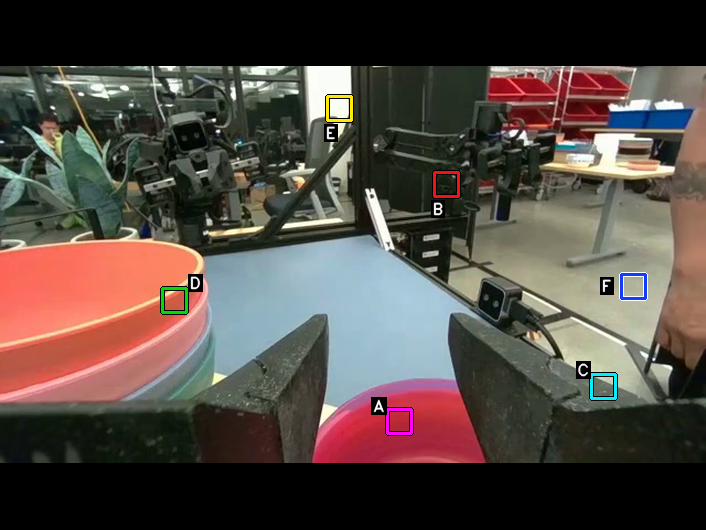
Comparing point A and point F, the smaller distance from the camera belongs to point A.
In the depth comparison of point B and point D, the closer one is point D.
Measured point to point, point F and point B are 90.8 inches apart.
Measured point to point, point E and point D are 146.2 inches apart.
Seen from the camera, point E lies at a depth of 138.6 inches.
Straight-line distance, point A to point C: 5.2 inches.
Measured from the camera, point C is 2.5 inches away.
